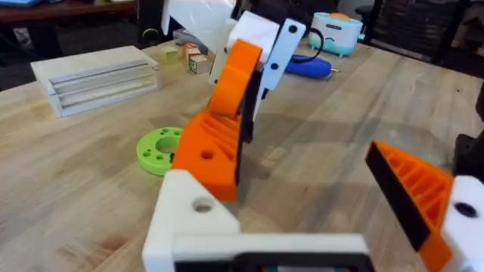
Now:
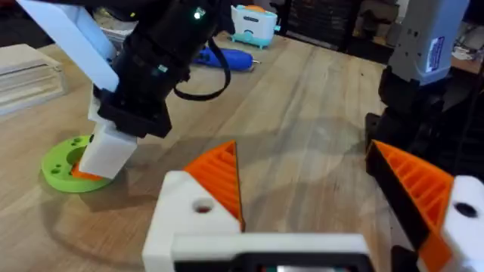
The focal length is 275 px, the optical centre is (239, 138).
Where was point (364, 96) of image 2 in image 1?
[458, 114]
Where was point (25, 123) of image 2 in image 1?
[126, 112]
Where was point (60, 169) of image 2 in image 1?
[150, 153]
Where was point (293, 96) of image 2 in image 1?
[372, 107]
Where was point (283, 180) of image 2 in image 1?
[352, 193]
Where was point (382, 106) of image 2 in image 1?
[479, 128]
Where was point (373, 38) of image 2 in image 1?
[478, 50]
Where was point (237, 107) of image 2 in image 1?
[310, 114]
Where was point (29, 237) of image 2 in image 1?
[122, 205]
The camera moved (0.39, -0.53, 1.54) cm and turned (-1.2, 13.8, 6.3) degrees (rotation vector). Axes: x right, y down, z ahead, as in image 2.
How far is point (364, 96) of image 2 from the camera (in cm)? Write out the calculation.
Match in image 1: (458, 114)
Lens distortion: small
Corrected for the turn = (458, 114) rotated by (1.2, -13.8, -6.3) degrees = (363, 95)
Parallax in x = 363 − 364 = -1 px, too small to triangulate
Depth ≈ 66.7 cm
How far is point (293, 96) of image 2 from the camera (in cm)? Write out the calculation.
Match in image 1: (372, 107)
Lens distortion: small
Corrected for the turn = (372, 107) rotated by (1.2, -13.8, -6.3) degrees = (294, 94)
Parallax in y = 94 − 96 = -2 px, too small to triangulate
Depth ≈ 60.4 cm
